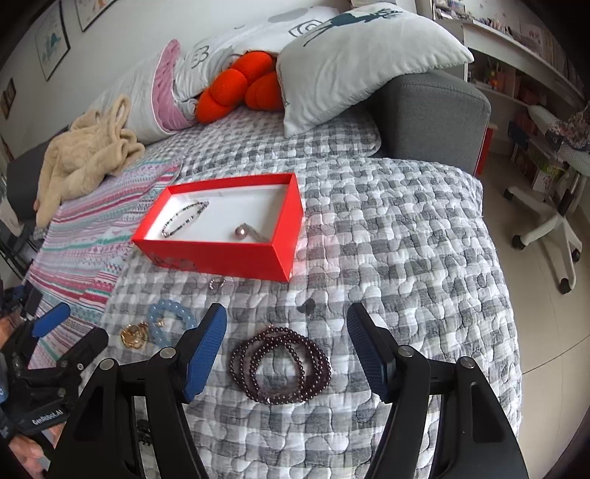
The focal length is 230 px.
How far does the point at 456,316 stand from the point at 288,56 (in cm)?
54.2

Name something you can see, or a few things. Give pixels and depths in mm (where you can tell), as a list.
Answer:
- coiled dark red bead bracelet (280, 365)
- pale blue bead bracelet (170, 318)
- grey armrest (435, 111): 246 mm
- small silver ring (217, 283)
- grey checked quilt (406, 258): 198 mm
- green stone (309, 306): 190 mm

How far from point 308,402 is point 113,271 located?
40.7 centimetres

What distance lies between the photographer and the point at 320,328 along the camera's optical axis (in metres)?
0.175

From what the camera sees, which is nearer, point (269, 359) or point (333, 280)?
point (269, 359)

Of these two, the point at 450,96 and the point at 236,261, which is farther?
the point at 450,96

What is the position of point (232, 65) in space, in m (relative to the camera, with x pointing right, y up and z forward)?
(-0.179, 0.586, 0.532)

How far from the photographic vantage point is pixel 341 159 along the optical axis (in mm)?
325

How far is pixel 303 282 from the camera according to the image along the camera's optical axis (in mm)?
206

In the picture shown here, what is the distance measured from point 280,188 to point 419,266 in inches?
6.24

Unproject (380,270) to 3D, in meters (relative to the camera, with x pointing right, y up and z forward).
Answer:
(0.085, -0.020, 0.197)

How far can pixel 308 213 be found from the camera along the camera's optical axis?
0.852 ft

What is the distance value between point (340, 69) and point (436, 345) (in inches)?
15.96

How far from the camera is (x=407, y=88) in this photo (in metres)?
0.237

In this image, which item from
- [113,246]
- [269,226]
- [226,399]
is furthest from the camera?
[113,246]

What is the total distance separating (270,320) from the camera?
0.623ft

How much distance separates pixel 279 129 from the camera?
0.473 m

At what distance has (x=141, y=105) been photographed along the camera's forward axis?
1.996 ft
